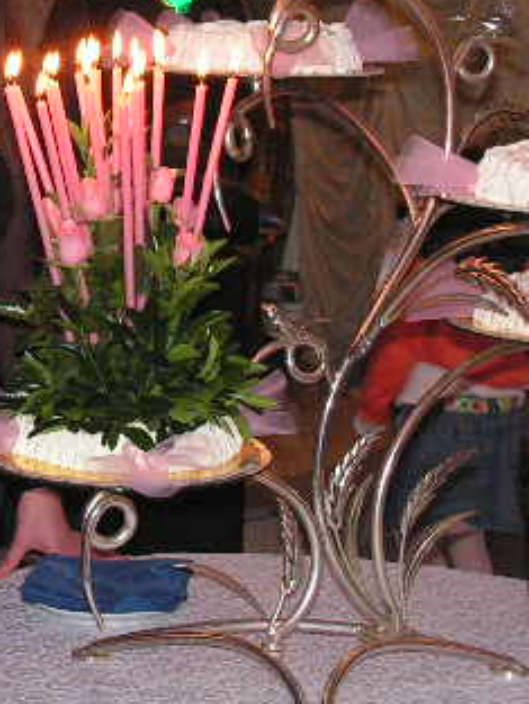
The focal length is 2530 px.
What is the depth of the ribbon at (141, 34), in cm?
315.0
